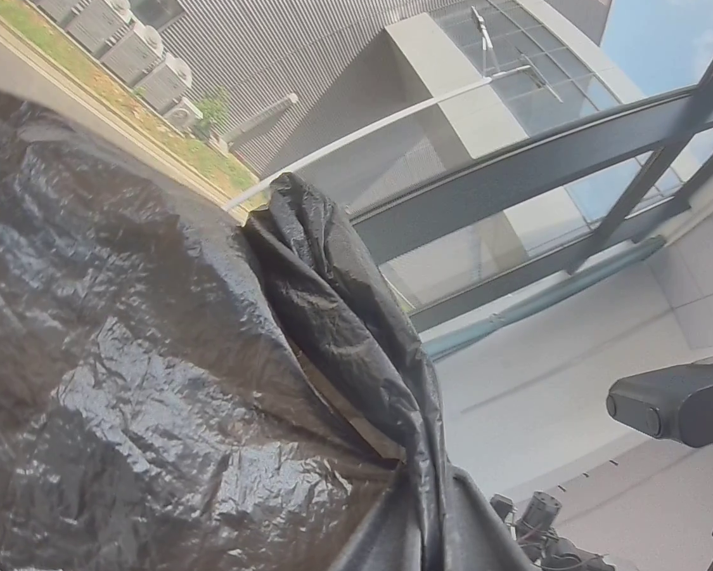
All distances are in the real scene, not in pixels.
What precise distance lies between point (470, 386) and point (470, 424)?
40.3cm

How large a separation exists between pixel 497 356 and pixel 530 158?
2.615 m

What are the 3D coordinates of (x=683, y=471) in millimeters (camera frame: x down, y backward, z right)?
(1973, -2050, 3323)

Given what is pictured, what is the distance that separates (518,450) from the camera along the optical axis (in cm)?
278.9

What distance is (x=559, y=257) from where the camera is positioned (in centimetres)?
223.1

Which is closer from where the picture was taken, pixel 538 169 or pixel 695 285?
pixel 538 169

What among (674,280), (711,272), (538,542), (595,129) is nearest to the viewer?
(538,542)

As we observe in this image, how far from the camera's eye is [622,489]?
225.5cm

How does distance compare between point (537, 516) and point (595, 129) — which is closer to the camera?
point (537, 516)

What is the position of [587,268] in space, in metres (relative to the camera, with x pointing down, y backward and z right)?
(-0.191, -2.681, 2.209)

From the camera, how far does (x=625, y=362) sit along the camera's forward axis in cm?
262.0

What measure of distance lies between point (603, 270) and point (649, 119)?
90.14 inches

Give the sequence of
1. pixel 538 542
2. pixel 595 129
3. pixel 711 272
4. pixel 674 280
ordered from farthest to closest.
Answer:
1. pixel 674 280
2. pixel 711 272
3. pixel 595 129
4. pixel 538 542

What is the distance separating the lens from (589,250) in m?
2.257

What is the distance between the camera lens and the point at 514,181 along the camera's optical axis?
0.939 meters

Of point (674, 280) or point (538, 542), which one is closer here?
point (538, 542)

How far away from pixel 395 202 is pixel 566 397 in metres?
2.958

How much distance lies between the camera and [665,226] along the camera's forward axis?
2210 millimetres

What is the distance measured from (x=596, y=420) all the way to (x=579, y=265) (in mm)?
1621

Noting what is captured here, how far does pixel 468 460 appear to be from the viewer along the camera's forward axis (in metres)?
2.946

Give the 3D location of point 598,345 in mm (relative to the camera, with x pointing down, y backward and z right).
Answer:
(610, -2765, 2458)

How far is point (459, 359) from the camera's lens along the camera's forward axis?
3238 millimetres

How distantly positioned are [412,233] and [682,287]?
10.727 ft
